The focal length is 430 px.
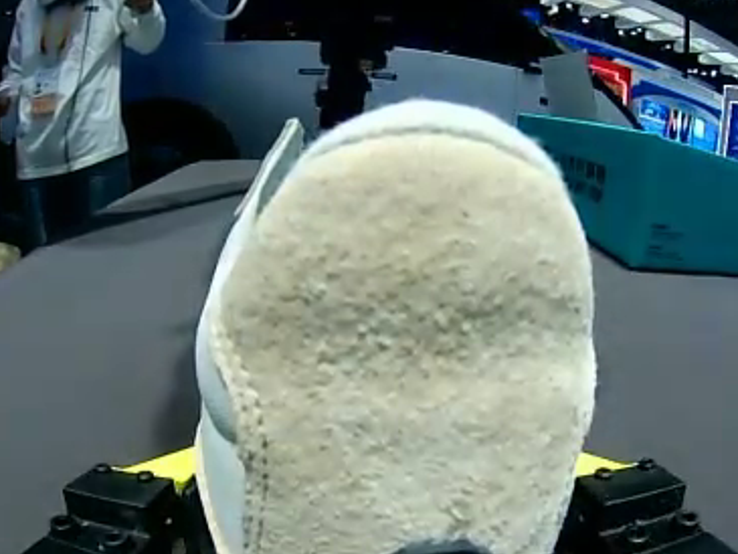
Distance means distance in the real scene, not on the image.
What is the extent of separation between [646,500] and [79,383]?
23.0 centimetres

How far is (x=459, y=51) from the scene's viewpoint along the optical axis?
7.865 ft

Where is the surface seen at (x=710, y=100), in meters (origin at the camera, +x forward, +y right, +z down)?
(4.181, 4.731, -2.527)

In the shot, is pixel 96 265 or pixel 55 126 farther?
pixel 55 126

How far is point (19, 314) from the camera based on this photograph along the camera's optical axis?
0.23 metres

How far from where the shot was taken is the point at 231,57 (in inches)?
90.34

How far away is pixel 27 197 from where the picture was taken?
0.99 metres

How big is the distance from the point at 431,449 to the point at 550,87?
0.99 meters

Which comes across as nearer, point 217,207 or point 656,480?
point 656,480

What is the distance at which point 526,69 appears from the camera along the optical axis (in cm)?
242.8

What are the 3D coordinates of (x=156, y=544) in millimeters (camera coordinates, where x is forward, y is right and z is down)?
(63, -41, 51)

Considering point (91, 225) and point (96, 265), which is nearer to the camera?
point (96, 265)

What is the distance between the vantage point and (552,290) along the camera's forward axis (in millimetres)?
55

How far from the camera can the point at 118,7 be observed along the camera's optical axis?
912mm

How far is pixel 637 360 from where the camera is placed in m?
0.22

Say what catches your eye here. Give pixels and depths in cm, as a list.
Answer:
- shoe (407, 334): 5.3 cm

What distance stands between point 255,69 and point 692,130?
5.28m

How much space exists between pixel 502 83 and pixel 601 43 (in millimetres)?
3528
